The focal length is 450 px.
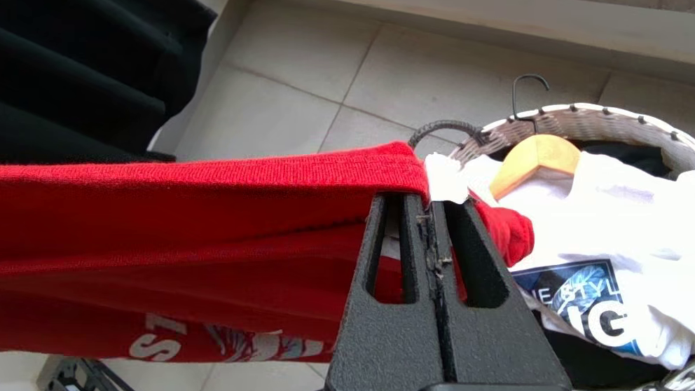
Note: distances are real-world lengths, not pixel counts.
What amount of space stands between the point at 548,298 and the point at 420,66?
2.489 ft

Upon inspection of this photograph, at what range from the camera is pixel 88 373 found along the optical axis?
579mm

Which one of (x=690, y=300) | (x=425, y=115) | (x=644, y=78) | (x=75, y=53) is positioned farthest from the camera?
(x=425, y=115)

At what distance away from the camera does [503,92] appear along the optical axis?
0.97m

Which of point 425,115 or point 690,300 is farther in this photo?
point 425,115

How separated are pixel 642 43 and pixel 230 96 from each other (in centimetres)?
119.4

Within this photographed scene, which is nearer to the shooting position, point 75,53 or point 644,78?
point 75,53

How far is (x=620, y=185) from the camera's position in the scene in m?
0.48

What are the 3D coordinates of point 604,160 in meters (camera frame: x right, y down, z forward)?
(0.303, -0.041, 0.504)

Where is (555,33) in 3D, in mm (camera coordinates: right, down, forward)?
(402, -314, 830)

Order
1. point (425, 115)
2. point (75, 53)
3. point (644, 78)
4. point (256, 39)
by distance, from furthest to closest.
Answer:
point (256, 39) → point (425, 115) → point (644, 78) → point (75, 53)

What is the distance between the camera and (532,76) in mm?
925

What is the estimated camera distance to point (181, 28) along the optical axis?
69.1 cm

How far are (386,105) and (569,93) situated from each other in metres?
0.44

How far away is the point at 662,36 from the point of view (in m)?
0.68

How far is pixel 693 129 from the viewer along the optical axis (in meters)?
0.74

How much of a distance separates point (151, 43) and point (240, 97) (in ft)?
2.81

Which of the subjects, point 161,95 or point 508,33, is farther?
point 508,33

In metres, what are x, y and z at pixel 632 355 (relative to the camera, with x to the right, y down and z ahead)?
(0.292, 0.164, 0.441)

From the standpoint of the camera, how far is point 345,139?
3.893 ft

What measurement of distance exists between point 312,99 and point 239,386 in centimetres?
79.4

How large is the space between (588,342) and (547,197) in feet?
0.59

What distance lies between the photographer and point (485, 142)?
0.62 m
